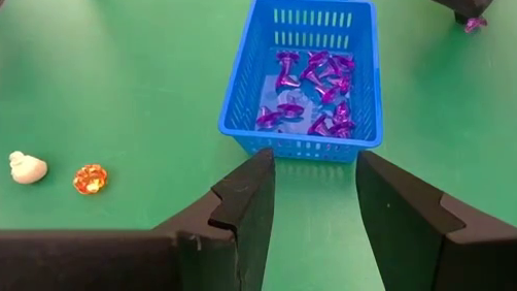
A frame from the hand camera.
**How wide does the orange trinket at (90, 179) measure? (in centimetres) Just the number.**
2.6

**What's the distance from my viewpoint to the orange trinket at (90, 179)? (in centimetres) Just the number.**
26.0

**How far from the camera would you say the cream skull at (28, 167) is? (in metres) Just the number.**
0.259

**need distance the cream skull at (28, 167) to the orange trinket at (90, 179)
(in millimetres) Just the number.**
49

